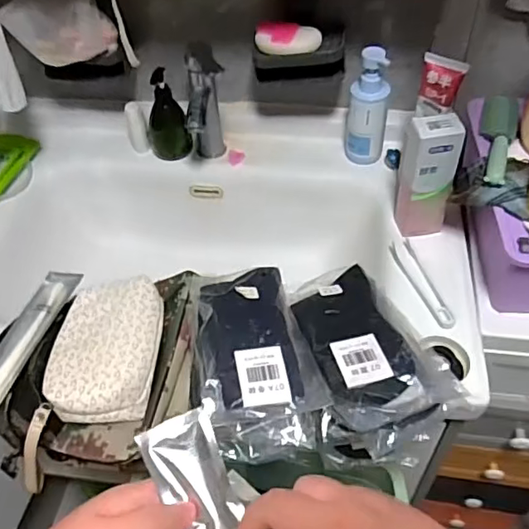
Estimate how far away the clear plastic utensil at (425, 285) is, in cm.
71.5
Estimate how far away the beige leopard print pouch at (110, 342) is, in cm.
64.2
